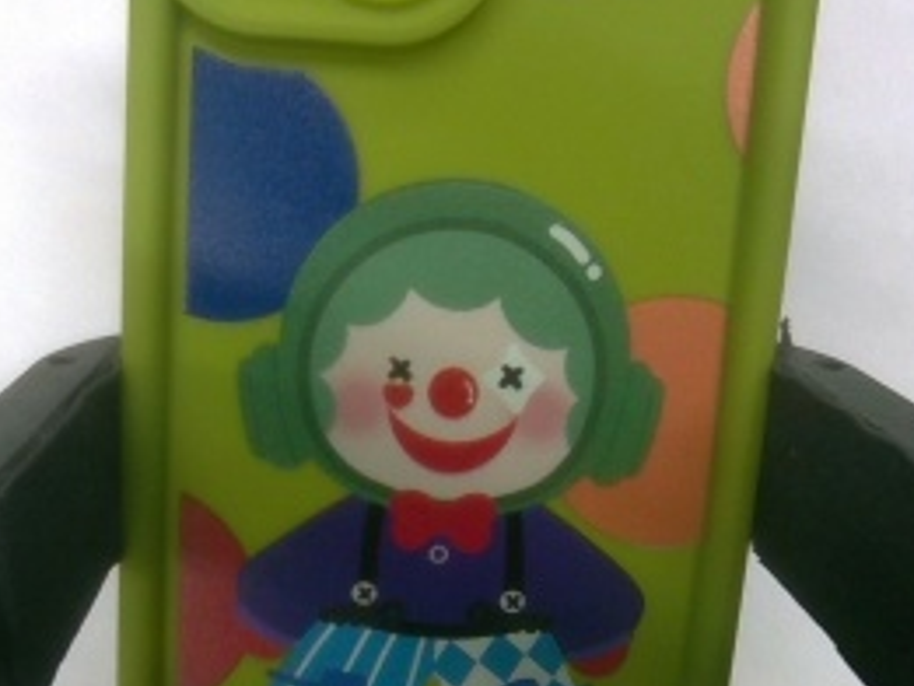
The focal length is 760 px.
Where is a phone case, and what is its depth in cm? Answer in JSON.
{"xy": [464, 92], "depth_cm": 7.2}
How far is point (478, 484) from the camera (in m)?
0.078
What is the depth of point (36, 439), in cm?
6.6
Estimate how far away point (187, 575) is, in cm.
8.1
